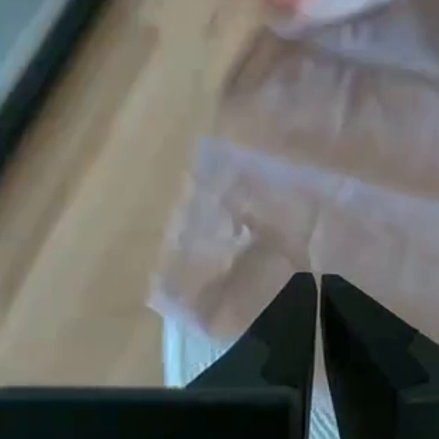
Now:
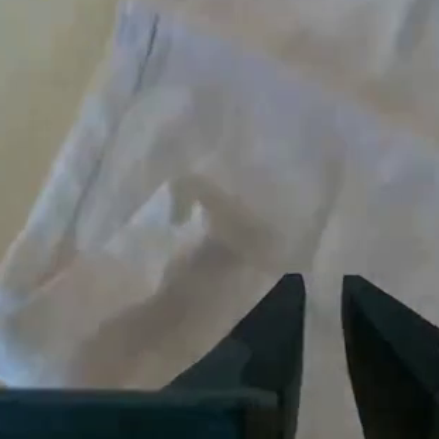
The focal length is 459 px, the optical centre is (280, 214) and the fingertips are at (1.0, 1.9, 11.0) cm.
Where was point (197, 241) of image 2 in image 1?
[248, 244]
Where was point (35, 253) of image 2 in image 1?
[171, 255]
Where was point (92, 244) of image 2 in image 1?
[196, 249]
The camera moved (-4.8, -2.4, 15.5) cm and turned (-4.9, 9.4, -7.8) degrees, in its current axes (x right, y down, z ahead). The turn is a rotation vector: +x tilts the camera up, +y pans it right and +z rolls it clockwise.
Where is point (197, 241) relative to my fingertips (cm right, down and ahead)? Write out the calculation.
Same point in image 1: (248, 244)
Lens distortion: small
With the camera's turn undone = (248, 244) rotated by (4.9, -9.4, 7.8) degrees = (170, 195)
Parallax in y = 195 - 241 = -46 px
Pixels from centre = 195 - 214 = -19 px
Depth = (focal length × move down - pixels from centre × move ahead) / parallax = (459 × (-2.4) - (-19) × 15.5) / (-46) = (-1101.6 - (-294.5)) / (-46) = -807.1 / (-46) = 17.5 cm
Right of the camera = (x - centre x) × depth / focal length = (197 - 280) × 17.5 / 459 = -3.2 cm
Down from the camera = (y - centre y) × depth / focal length = (241 - 214) × 17.5 / 459 = 1.0 cm
From the fingertips = (right, down, depth) - fingertips = (-3.2, 1.0, 17.5) - (1.0, 1.9, 11.0) = (-4.2, -0.9, 6.5) cm
Would closing now pinch that exact spot? no
